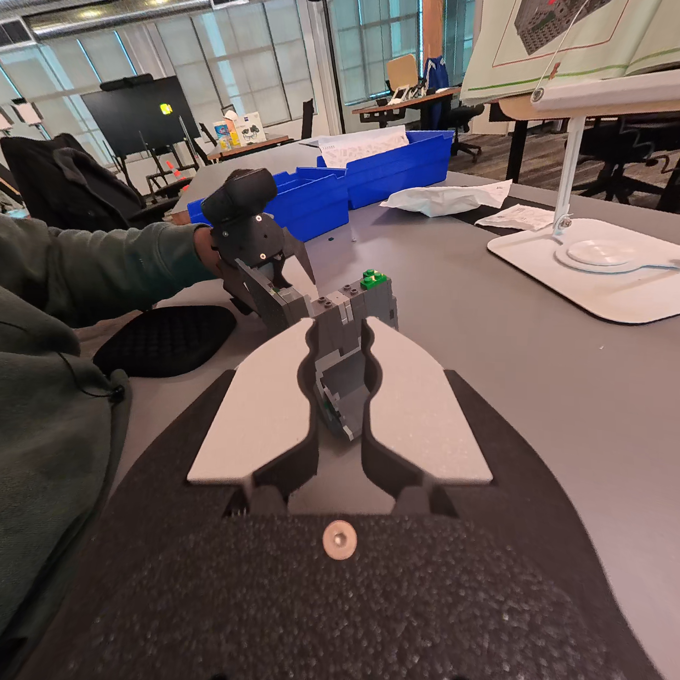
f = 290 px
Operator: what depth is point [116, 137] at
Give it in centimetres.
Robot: 430.0 centimetres
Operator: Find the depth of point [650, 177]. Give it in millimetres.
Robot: 2184 millimetres
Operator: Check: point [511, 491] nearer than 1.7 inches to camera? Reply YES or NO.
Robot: NO
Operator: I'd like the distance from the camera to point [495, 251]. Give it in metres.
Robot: 0.402 metres
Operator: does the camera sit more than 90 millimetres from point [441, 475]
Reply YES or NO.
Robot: NO
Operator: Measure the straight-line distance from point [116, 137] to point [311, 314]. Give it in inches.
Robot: 241.3 inches
